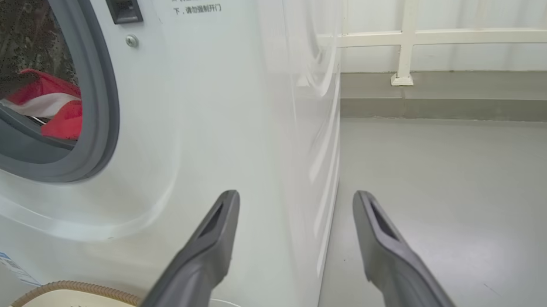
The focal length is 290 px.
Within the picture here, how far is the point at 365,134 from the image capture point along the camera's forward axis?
864mm

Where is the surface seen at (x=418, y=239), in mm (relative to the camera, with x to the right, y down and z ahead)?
(280, 167, 537)

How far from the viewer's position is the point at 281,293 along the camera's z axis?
0.976ft

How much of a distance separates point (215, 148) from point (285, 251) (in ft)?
0.379

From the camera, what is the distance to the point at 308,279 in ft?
1.092

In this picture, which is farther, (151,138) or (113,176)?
(113,176)

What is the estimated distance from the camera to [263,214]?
231 mm

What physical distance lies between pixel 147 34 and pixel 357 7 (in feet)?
2.906

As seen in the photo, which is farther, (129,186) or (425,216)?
(425,216)

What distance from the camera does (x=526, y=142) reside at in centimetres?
71.4

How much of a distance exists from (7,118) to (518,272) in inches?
31.73

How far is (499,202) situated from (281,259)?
0.569m

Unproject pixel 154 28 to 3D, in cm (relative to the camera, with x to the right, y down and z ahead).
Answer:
(-7.5, -7.9, 18.2)

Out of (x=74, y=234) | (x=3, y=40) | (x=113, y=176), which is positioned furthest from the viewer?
(x=3, y=40)

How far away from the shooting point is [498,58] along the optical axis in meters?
0.920

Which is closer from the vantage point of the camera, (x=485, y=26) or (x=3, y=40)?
(x=3, y=40)

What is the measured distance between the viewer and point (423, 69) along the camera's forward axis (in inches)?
39.72

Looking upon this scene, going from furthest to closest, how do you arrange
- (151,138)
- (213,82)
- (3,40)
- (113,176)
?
(3,40)
(113,176)
(151,138)
(213,82)

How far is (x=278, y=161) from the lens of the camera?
19.7 centimetres

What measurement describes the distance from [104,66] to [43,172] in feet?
0.636

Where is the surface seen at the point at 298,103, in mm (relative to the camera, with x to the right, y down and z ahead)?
(21, -40, 232)

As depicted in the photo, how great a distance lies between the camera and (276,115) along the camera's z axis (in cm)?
18.0

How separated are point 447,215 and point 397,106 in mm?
441
